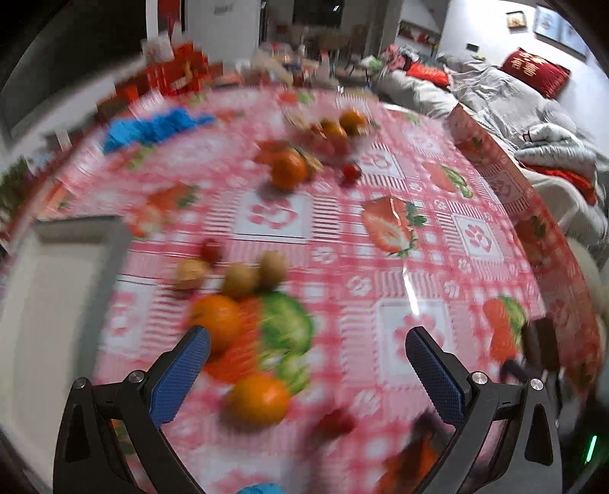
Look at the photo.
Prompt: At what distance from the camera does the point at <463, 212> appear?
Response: It's 26.8 cm away.

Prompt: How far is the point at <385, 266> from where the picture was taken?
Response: Maybe 20.6 cm.

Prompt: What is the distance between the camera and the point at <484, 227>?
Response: The point at <484, 227> sits about 25.8 cm away.

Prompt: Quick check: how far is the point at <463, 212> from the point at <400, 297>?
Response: About 18.4 cm.

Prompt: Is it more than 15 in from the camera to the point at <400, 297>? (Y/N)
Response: N

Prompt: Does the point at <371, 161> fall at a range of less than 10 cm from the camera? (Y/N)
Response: N

